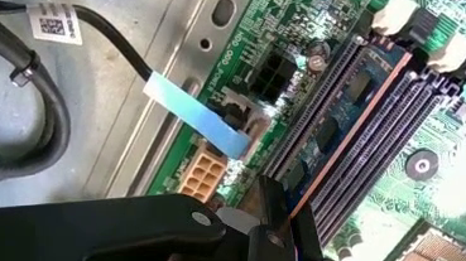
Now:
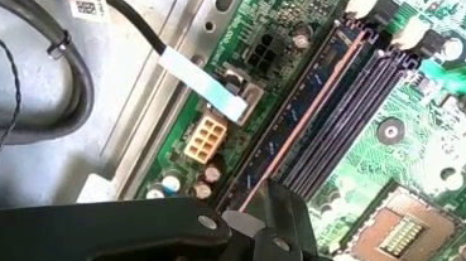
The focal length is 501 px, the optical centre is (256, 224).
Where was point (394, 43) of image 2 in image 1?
[431, 64]
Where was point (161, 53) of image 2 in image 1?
[146, 79]
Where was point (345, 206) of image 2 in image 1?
[367, 250]
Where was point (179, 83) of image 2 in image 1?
[169, 114]
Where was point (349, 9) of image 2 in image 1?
[376, 24]
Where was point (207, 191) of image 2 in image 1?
hidden
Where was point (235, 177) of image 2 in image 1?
hidden
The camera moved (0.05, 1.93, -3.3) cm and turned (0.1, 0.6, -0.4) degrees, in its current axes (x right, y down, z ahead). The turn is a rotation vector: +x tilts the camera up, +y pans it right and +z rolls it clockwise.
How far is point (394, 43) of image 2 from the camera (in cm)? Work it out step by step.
In image 1: (431, 64)
Lens distortion: small
Corrected for the turn = (431, 64) rotated by (-0.1, -0.6, 0.4) degrees = (426, 67)
Disparity in x = 426 - 394 = 32 px
Pixels from centre = 426 - 256 = 170 px
Depth = (focal length * move right - pixels from centre * move ahead) / disparity = (501 * 0.05 - 170 * (-3.3)) / 32 = (25.05 - (-561)) / 32 = 586.05 / 32 = 18.3 cm
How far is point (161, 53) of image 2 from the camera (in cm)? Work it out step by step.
In image 1: (146, 79)
Lens distortion: small
Corrected for the turn = (146, 79) rotated by (-0.1, -0.6, 0.4) degrees = (142, 79)
Disparity in y = 79 - 53 = 26 px
Pixels from centre = 79 - 224 = -145 px
Depth = (focal length * move down - pixels from centre * move ahead) / disparity = (501 * 1.93 - (-145) * (-3.3)) / 26 = (966.93 - 478.5) / 26 = 488.43 / 26 = 18.8 cm
